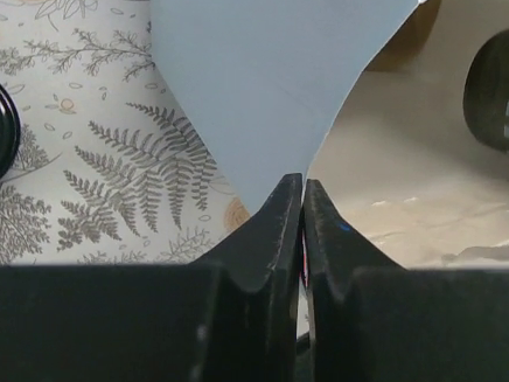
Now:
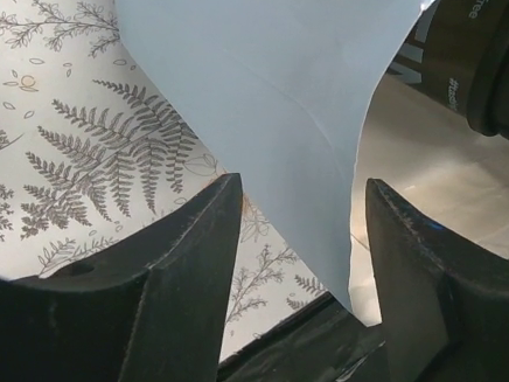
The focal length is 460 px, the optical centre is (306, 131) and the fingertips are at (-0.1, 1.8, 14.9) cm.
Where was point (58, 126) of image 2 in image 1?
[94, 146]
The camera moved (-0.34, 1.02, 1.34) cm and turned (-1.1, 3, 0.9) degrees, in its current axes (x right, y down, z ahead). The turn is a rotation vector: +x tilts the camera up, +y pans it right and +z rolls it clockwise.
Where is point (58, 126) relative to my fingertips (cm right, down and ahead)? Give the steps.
In image 1: (94, 146)
Lens distortion: small
Without the rotation = (94, 146) rotated by (1.1, -3, -0.9) degrees = (64, 141)
Parallax in y = 141 - 126 = 15 px
Pixels from centre = 141 - 131 = 10 px
Depth = (focal length * move down - pixels from centre * move ahead) / parallax = (460 * 1.02 - 10 * 1.34) / 15 = (469.2 - 13.4) / 15 = 455.8 / 15 = 30.4 cm
Right of the camera = (x - centre x) * depth / focal length = (58 - 306) * 30.4 / 460 = -16.4 cm
Down from the camera = (y - centre y) * depth / focal length = (126 - 131) * 30.4 / 460 = -0.3 cm
From the fingertips = (right, down, depth) - fingertips = (-16.4, -0.3, 30.4) - (-0.1, 1.8, 14.9) = (-16.3, -2.1, 15.5) cm
Would closing now pinch that exact spot? no
